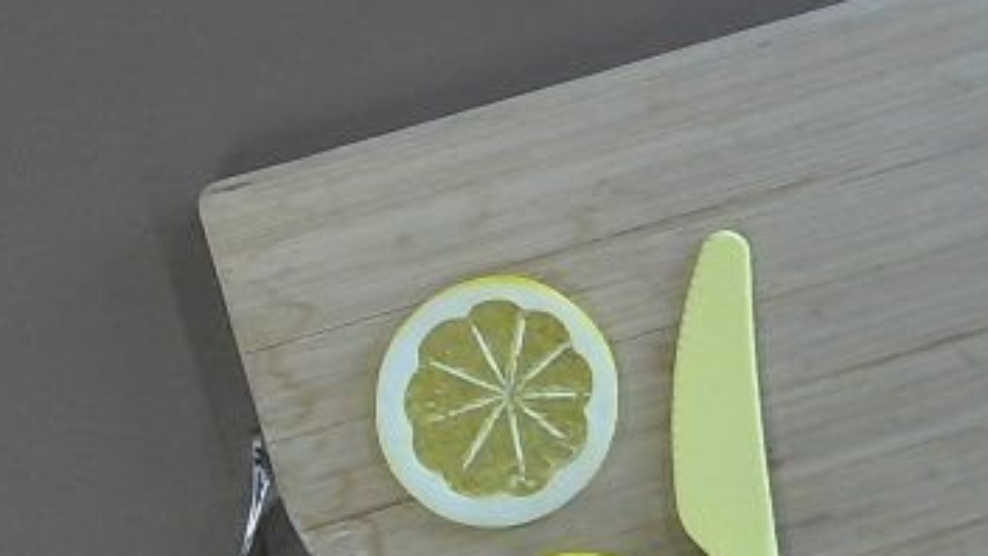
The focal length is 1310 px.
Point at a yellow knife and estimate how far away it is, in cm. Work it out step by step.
Location: (719, 478)
Edges: (682, 527), (771, 515)
Apparent size = √((771 - 682)² + (527 - 515)²) = 90 px
Real size ≈ 2.1 cm
Distance from the camera = focal length × real size / apparent size = 1310 × 2.1 / 90 = 30.6 cm
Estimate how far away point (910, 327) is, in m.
0.319
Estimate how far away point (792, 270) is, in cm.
31.7
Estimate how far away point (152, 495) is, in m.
0.324
